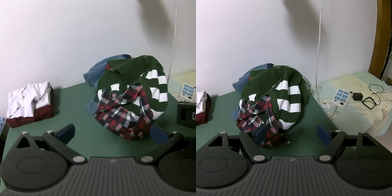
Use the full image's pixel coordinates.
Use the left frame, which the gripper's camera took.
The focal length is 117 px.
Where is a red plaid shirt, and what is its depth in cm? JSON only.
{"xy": [122, 118], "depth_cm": 36.4}
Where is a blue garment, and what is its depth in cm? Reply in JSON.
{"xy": [94, 73], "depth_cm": 50.7}
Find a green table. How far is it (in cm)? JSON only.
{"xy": [72, 102], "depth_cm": 49.8}
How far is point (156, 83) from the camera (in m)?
0.336
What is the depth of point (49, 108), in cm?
41.4
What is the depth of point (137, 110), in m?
0.351
